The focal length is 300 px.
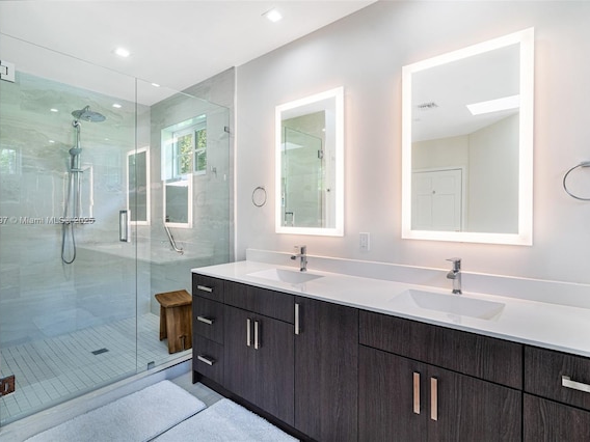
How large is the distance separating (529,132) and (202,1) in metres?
2.02

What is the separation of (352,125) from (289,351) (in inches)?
58.7

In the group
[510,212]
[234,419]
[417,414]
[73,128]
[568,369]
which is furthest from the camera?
[73,128]

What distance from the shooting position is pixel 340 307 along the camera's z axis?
4.78 ft

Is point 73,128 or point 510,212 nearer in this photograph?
point 510,212

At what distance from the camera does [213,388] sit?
215 centimetres

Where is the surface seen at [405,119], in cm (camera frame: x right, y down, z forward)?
(66, -61, 182)

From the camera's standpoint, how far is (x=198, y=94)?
124 inches

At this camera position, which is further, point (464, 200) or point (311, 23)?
point (311, 23)

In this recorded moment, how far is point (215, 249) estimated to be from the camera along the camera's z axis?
116 inches

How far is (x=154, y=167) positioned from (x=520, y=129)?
2958mm

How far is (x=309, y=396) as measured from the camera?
5.15ft

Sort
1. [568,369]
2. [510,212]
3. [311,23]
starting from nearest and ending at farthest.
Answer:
[568,369]
[510,212]
[311,23]

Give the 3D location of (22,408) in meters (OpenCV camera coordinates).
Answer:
(-1.64, 1.13, 1.79)

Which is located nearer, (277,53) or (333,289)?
(333,289)

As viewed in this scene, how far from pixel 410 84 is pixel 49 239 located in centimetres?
313

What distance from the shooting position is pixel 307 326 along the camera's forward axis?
1570 millimetres

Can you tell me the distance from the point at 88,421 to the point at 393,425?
177 cm

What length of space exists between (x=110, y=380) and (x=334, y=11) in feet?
9.92

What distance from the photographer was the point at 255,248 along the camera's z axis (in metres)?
2.68

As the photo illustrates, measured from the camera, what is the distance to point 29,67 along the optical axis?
2.19 m

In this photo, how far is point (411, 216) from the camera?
1.81 meters

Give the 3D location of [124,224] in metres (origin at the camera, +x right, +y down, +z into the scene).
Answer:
(-1.69, 0.04, 2.96)
